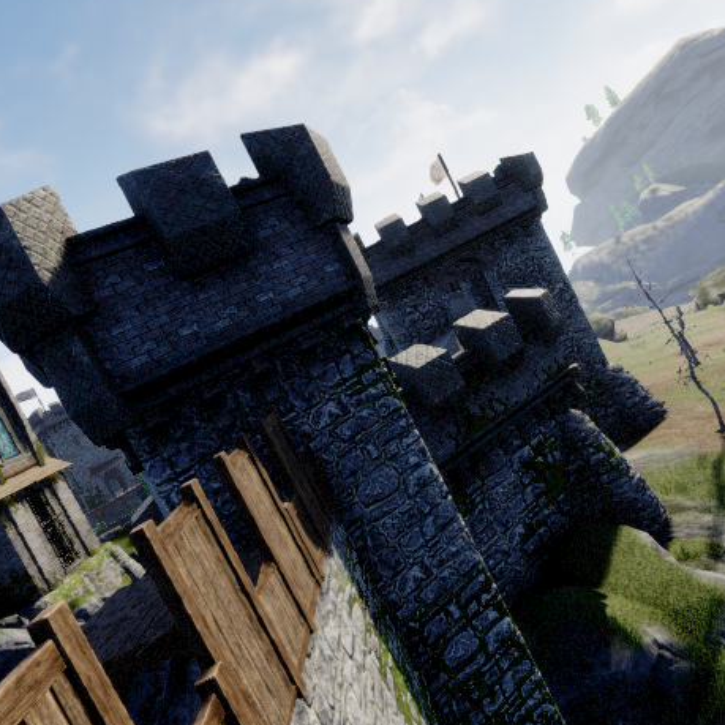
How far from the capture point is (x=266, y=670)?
4.27 m

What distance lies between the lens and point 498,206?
88.2 feet

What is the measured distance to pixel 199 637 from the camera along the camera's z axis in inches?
140

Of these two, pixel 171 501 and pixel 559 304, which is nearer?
pixel 171 501

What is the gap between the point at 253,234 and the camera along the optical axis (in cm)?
914

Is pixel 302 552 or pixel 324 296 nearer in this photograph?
pixel 302 552

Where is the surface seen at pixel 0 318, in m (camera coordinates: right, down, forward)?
(-5.41, -0.67, 7.36)

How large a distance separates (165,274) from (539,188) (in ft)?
79.2

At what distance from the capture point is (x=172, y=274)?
8393 millimetres

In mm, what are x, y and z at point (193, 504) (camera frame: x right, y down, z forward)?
(-1490, 1242, 4405)

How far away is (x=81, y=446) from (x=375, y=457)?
81.6m

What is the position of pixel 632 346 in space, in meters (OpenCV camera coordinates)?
(30.56, -1.87, 58.44)

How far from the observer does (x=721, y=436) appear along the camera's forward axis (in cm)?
2265

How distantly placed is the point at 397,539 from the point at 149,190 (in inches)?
305

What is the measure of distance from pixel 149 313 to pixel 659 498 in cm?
1950

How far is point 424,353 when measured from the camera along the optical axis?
16465 millimetres

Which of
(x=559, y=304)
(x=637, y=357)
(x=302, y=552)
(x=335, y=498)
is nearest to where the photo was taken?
(x=302, y=552)

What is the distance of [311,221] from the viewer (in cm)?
962

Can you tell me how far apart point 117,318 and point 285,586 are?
197 inches

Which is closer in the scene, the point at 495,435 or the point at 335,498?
the point at 335,498

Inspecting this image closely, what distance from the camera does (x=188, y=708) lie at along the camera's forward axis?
9247 mm

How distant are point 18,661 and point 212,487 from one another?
66.8 ft

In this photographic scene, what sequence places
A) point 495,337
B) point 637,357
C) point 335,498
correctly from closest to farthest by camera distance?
point 335,498, point 495,337, point 637,357
